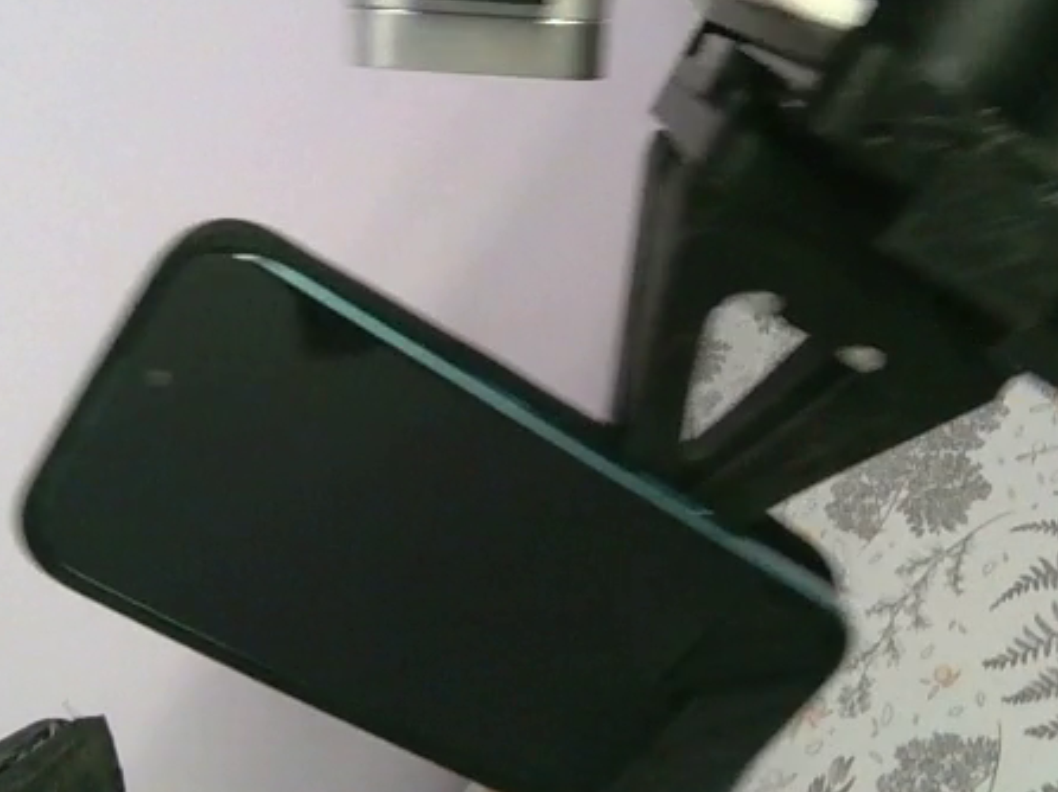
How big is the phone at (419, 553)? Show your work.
Physical size ~ 15.1 cm
Opposite edges: (97, 367), (760, 750)
Size in the image = sqrt((760 - 97)**2 + (750 - 367)**2) = 766 px
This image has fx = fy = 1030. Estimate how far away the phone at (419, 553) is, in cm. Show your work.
Depth = focal length * physical size / size in the image = 1030 * 15.1 / 766 = 20.3 cm
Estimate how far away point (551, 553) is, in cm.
19.6
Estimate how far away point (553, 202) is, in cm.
65.0
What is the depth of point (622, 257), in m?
0.70
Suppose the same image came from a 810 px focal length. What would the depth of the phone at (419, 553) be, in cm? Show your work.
Depth = focal length * physical size / size in the image = 810 * 15.1 / 766 = 16.0 cm
